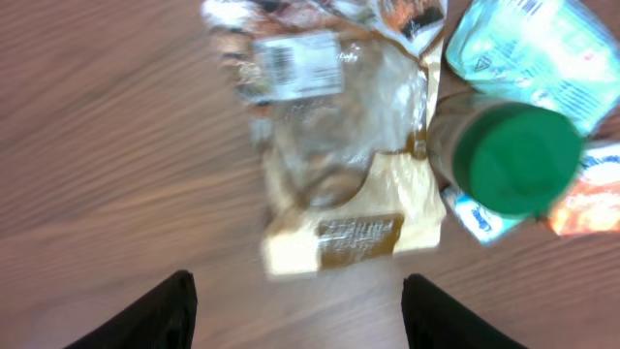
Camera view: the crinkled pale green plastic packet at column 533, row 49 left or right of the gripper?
right
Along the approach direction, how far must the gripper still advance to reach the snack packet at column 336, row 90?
133 mm
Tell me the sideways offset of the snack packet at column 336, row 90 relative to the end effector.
right 18 mm
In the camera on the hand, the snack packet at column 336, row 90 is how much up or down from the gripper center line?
up 36 mm
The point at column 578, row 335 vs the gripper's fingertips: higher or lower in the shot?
lower
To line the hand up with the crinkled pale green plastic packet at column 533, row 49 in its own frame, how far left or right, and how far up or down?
right 144 mm, then up 60 mm
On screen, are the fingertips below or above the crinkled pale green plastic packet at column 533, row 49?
below
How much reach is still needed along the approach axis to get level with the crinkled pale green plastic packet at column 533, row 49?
144 mm
